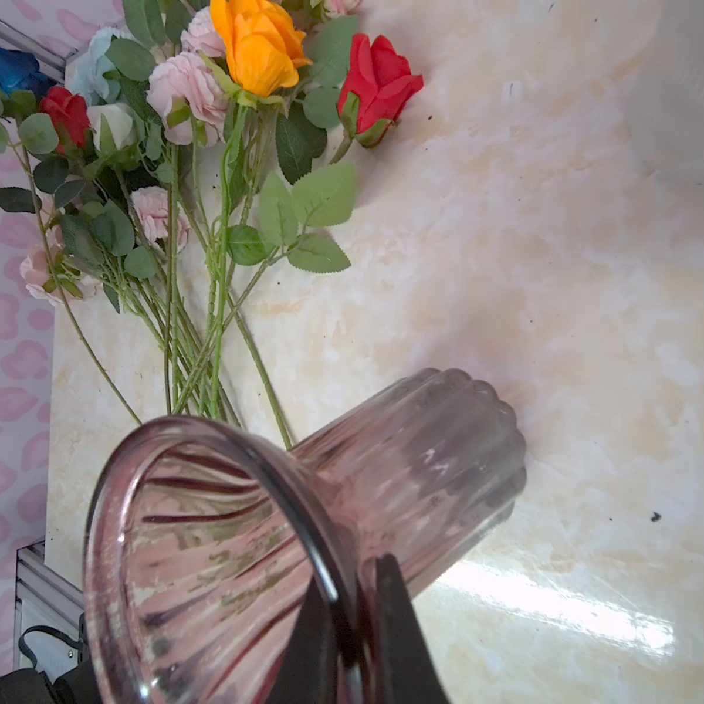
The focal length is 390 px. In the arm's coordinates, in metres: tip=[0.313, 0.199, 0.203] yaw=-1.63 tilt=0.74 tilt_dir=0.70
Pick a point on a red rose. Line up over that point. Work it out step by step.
Red rose: pixel (381, 81)
Going straight down, the gripper lands at: (505, 447)
Offset right in the picture ~ -0.068 m
Offset up in the picture ~ 0.230 m
Picture right, in the arm's axes = (cos(yaw), sin(yaw)) = (cos(-1.63), sin(-1.63)) = (-0.059, -0.998)
Picture up, in the arm's axes = (-sin(yaw), cos(yaw)) = (0.998, -0.059)
Move = offset right * picture right + offset up * picture up = -0.068 * (-0.059, -0.998) + 0.230 * (0.998, -0.059) = (0.234, 0.054) m
Target = tip + move = (0.313, 0.199) + (0.234, 0.054) = (0.547, 0.253) m
Distance to move = sqrt(0.234**2 + 0.054**2) = 0.240 m
Lined up to begin with (within 0.02 m)? 0.240 >= 0.02, so no
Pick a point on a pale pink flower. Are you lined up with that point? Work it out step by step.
Pale pink flower: pixel (181, 79)
Going straight down, the gripper lands at: (505, 447)
Offset right in the picture ~ -0.246 m
Offset up in the picture ~ 0.283 m
Picture right, in the arm's axes = (cos(yaw), sin(yaw)) = (cos(-1.63), sin(-1.63)) = (-0.059, -0.998)
Picture up, in the arm's axes = (-sin(yaw), cos(yaw)) = (0.998, -0.059)
Move = offset right * picture right + offset up * picture up = -0.246 * (-0.059, -0.998) + 0.283 * (0.998, -0.059) = (0.297, 0.229) m
Target = tip + move = (0.313, 0.199) + (0.297, 0.229) = (0.610, 0.428) m
Distance to move = sqrt(0.297**2 + 0.229**2) = 0.375 m
Lined up (within 0.02 m)? 0.375 >= 0.02, so no
